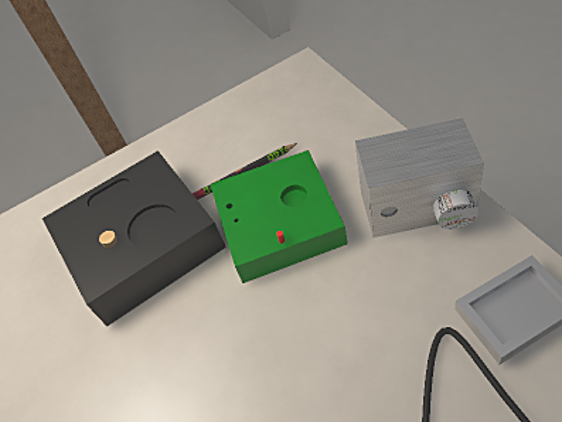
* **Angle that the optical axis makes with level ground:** 53 degrees
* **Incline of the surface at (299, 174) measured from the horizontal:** 0 degrees
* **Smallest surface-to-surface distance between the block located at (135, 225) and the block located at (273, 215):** 0.2 inches
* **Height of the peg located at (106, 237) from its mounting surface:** 0.3 inches
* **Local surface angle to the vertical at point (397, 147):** 90 degrees
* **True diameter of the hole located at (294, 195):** 1.1 inches
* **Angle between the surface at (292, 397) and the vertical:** 90 degrees
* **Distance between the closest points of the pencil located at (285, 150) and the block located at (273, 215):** 0.5 inches
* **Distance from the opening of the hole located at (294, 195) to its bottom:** 0.3 inches
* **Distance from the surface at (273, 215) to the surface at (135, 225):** 5.3 inches
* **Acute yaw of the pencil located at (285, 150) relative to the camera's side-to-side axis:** 28 degrees
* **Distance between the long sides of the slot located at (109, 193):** 0.8 inches
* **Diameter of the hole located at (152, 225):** 2.0 inches
